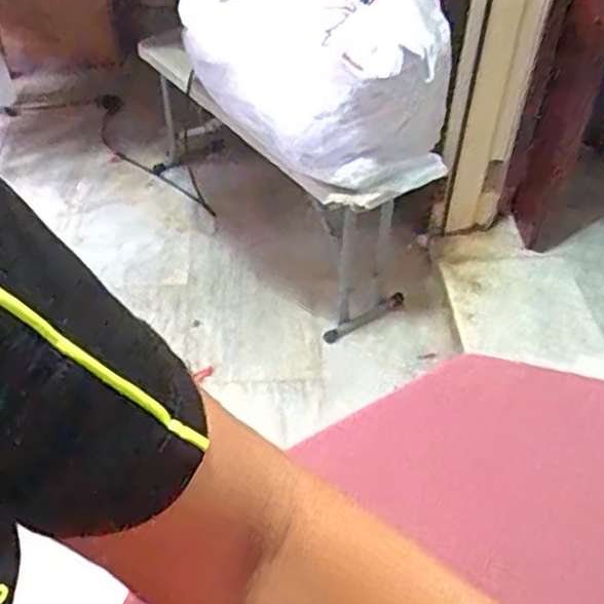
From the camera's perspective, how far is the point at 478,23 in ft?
4.017

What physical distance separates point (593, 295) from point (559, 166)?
311 mm

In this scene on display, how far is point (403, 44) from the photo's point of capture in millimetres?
1136

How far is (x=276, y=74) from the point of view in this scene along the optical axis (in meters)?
1.249

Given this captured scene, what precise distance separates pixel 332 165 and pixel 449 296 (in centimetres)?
46.9

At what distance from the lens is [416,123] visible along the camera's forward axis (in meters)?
1.251

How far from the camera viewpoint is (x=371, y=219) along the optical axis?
66.83 inches

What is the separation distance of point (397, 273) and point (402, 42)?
26.98 inches

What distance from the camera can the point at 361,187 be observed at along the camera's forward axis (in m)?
1.296

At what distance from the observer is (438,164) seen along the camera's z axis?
4.365 feet

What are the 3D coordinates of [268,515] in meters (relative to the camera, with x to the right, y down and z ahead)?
(-0.014, 0.086, 0.293)

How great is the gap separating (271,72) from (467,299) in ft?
2.228

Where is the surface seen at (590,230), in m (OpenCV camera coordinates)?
(0.664, -0.167, 1.690)

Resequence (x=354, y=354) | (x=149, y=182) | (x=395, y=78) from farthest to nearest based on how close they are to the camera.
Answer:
(x=149, y=182) → (x=354, y=354) → (x=395, y=78)

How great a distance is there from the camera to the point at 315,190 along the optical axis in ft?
4.434

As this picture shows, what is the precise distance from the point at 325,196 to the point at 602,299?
0.742 metres

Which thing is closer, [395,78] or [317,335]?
[395,78]

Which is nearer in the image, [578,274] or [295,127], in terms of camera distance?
[295,127]

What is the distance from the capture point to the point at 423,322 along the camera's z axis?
1.585 m

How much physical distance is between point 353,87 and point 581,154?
0.640 meters

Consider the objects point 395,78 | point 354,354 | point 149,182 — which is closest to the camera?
point 395,78

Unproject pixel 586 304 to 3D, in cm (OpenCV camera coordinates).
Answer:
(64.7, 0.4, 167.8)
